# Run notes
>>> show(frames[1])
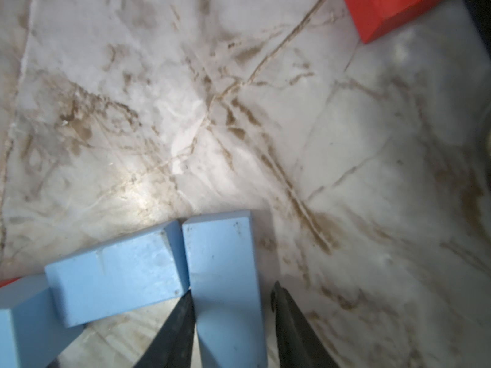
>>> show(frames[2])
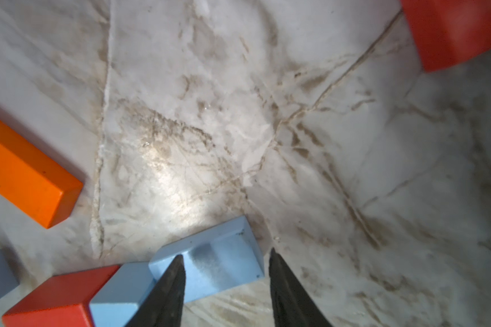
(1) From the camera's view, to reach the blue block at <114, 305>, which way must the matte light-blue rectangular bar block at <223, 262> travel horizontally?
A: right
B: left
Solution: B: left
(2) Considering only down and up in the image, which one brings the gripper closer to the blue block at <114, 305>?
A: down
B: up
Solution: A: down
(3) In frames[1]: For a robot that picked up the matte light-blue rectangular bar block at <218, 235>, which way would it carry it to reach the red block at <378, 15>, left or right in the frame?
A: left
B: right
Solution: B: right
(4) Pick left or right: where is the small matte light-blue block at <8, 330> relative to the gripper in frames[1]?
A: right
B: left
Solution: B: left
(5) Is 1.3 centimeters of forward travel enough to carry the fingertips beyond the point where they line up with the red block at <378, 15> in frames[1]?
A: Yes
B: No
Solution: B: No
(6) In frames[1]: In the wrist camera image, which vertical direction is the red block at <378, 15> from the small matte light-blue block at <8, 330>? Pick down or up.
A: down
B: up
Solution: B: up
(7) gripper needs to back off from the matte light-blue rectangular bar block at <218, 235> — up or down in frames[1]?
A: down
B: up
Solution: A: down
